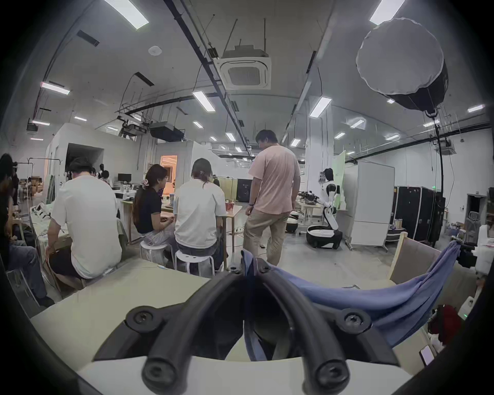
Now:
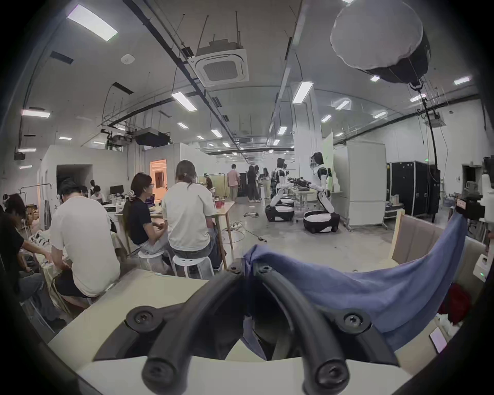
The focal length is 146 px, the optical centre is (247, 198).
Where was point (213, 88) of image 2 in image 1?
[234, 91]
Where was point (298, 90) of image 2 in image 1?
[317, 105]
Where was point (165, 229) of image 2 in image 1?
[171, 223]
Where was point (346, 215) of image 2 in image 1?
[349, 234]
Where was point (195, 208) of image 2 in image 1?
[208, 207]
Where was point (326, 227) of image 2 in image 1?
[328, 243]
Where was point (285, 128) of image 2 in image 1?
[298, 140]
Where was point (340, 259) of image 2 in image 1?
[339, 276]
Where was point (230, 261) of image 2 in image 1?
[230, 263]
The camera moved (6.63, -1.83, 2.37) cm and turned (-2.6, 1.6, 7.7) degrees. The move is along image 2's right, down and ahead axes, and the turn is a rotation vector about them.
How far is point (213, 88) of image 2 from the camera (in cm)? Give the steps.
Match in image 1: (234, 91)
Lens distortion: too large to triangulate
Depth by eye ≈ 480.6 cm
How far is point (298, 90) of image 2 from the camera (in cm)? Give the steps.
Match in image 1: (317, 105)
Lens distortion: too large to triangulate
Depth by eye ≈ 302.2 cm
